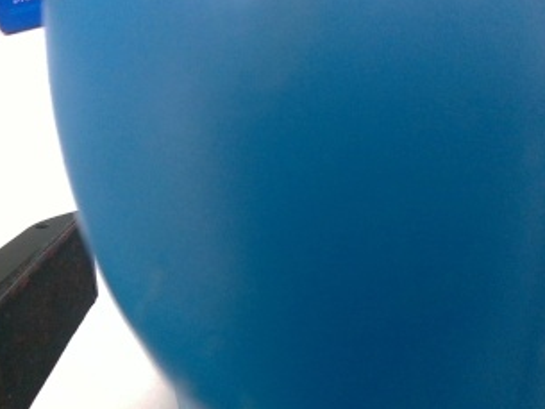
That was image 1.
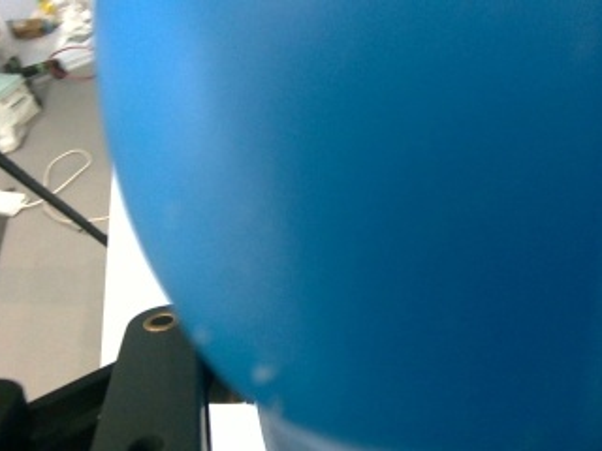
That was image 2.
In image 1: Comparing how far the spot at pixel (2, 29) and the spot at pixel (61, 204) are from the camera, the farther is the spot at pixel (2, 29).
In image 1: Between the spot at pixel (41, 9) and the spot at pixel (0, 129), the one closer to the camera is the spot at pixel (0, 129).
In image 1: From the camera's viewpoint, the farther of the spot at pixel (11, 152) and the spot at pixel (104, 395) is the spot at pixel (11, 152).
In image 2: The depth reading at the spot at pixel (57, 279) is 1315 mm.
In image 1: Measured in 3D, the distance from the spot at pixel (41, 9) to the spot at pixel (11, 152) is 201 mm.
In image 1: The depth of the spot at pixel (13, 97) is 284 mm.
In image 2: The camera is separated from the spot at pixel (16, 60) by 1785 mm.
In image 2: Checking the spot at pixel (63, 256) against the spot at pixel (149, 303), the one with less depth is the spot at pixel (149, 303).
